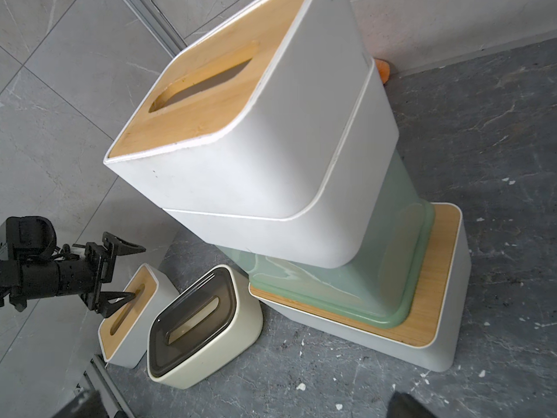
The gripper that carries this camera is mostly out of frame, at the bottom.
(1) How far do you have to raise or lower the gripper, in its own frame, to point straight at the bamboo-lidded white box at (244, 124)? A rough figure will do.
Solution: 72mm up.
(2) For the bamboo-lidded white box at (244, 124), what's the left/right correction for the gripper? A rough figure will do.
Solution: 3mm left.
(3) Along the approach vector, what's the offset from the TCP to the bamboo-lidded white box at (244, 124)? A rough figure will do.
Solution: 66mm.
